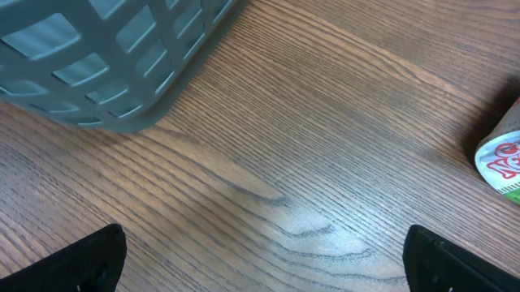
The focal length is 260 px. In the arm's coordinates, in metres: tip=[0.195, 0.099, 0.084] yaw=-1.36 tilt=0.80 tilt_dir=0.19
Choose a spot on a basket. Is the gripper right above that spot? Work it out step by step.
Basket: pixel (101, 64)
Spot straight below the gripper: (256, 240)
Error right in the picture ~ -0.076 m
Error up in the picture ~ 0.079 m
Picture right, in the arm's axes = (cos(yaw), sin(yaw)) = (cos(-1.36), sin(-1.36)) = (0.209, -0.978)
Picture up, in the arm's axes = (-sin(yaw), cos(yaw)) = (0.978, 0.209)
Move = error right * picture right + error up * picture up = -0.076 * (0.209, -0.978) + 0.079 * (0.978, 0.209) = (0.061, 0.091) m
Target = tip + move = (0.195, 0.099) + (0.061, 0.091) = (0.256, 0.190) m
Length of the move = sqrt(0.061**2 + 0.091**2) = 0.110 m
Lined up (within 0.02 m)? 0.110 >= 0.02, so no
